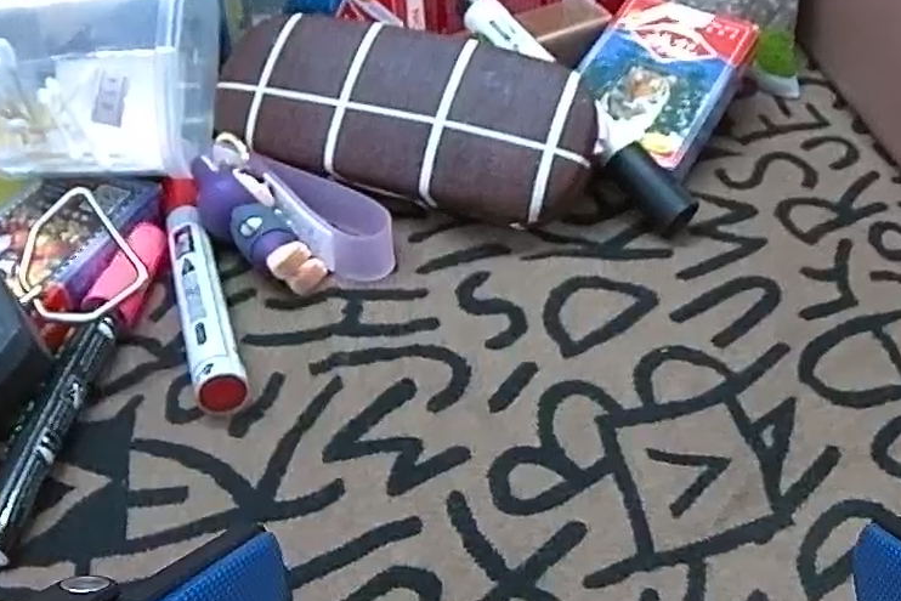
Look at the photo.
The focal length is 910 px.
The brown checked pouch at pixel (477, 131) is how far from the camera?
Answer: Approximately 30.6 cm.
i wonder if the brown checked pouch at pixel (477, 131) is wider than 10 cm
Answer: Nope.
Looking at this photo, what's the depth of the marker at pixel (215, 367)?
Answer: Approximately 24.9 cm.
